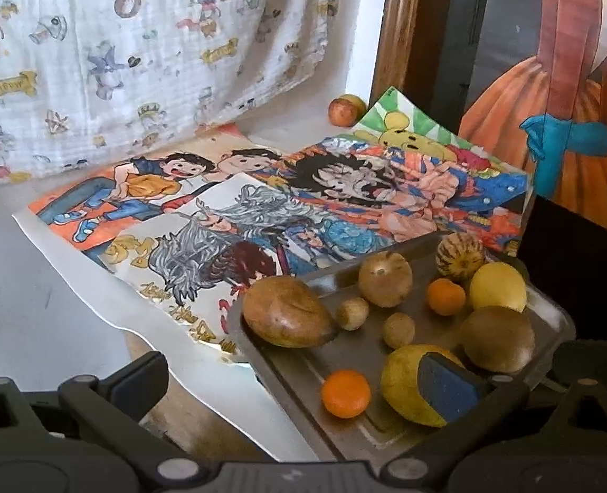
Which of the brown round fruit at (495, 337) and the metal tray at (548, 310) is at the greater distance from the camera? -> The metal tray
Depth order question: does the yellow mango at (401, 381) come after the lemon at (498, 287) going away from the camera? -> Nope
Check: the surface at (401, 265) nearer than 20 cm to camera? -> Nope
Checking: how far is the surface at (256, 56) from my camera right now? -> 59.7 cm
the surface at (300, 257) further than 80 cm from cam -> Nope
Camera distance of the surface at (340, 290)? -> 35.6 cm
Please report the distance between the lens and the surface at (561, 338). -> 31.5 cm
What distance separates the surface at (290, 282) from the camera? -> 28.5 cm
